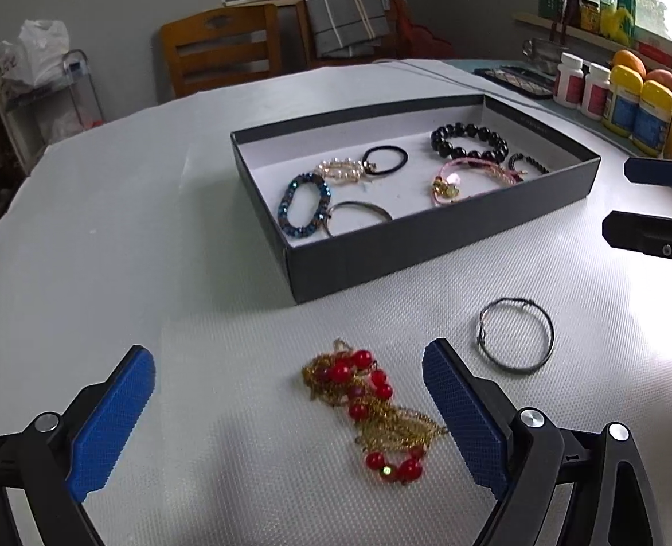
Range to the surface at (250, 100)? 473 mm
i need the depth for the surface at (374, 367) 163 mm
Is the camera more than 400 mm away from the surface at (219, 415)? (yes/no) No
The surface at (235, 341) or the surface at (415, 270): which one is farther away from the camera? The surface at (415, 270)
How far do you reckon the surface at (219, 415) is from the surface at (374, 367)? 76 mm
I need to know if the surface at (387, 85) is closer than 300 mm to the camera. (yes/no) No
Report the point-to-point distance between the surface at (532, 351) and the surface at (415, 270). 86 mm
